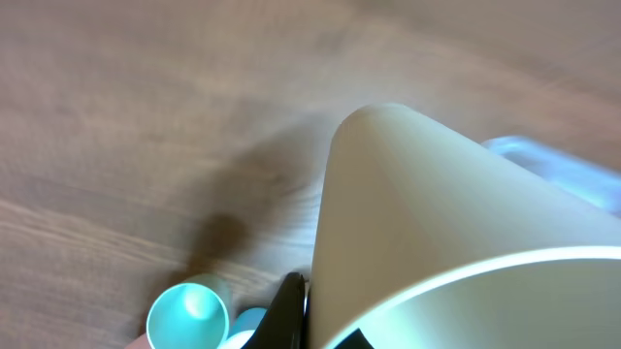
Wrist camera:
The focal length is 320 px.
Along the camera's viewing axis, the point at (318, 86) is 16.4in out.
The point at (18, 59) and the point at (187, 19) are 7.9in apart.
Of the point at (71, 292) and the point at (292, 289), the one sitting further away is the point at (71, 292).
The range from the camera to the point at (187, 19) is 15.7in.
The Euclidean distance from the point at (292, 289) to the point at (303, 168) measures 12.9in.
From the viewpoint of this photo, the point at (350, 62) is 16.7in away.
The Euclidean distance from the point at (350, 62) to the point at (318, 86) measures 2.2in.
